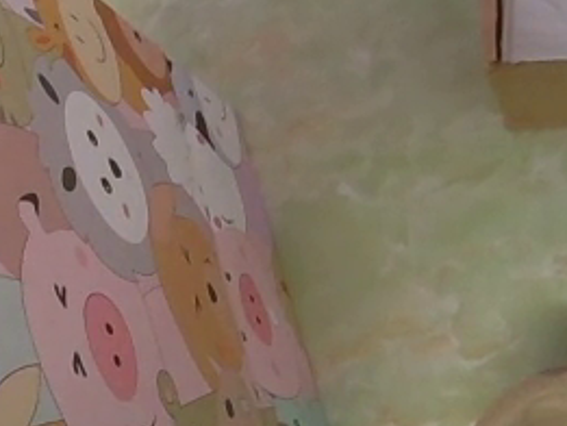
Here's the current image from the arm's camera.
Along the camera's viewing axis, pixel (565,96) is 308mm out.
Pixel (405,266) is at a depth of 346mm.
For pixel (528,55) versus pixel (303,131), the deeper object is pixel (303,131).
